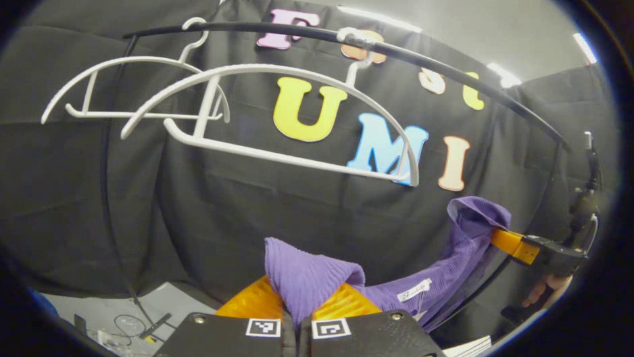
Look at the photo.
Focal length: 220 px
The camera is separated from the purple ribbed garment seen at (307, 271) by 115 mm.
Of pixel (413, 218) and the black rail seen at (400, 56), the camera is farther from pixel (413, 218).
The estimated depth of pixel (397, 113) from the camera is 927 mm.
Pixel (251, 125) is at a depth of 903 mm.
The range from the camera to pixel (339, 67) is 923 mm.
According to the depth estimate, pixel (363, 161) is 923 mm from the camera.
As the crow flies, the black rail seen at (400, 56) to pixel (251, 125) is 813 mm.
